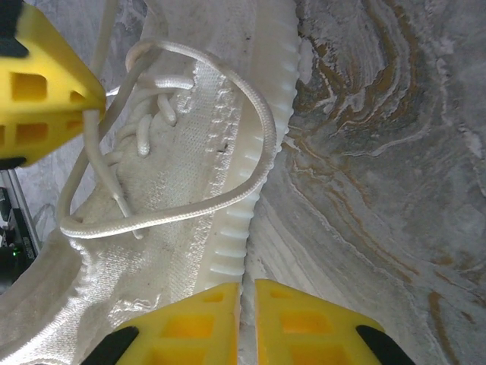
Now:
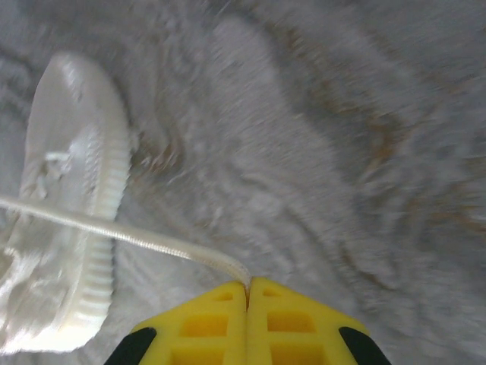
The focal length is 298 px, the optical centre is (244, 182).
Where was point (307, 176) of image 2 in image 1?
out of view
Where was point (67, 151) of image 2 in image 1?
[192, 76]
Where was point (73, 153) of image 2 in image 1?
[199, 80]
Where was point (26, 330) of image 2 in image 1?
out of view
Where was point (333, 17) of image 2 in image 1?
out of view
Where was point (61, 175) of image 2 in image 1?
[178, 117]
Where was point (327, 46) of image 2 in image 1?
out of view
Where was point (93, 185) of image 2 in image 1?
[227, 141]
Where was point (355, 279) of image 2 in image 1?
out of view
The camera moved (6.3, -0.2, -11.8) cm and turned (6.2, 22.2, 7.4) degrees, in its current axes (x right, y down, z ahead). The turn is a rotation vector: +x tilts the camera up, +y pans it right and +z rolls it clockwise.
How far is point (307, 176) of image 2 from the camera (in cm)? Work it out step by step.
Same point in image 1: out of view, so can't triangulate
Estimated depth ≈ 20.0 cm
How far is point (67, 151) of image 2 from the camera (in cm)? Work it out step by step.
Same point in image 1: (192, 76)
Lens distortion: small
With the camera's turn undone = (192, 76) rotated by (-6.2, -22.2, -7.4) degrees = (48, 113)
Shift in y = 113 − 151 = -38 px
Pixels from centre = 113 − 182 = -69 px
Depth = (focal length × move down − pixels from centre × move ahead) ÷ shift = (298 × (-0.2) − (-69) × (-11.8)) ÷ (-38) = (-59.6 − 814.2) ÷ (-38) = -873.8 ÷ (-38) = 23.0 cm
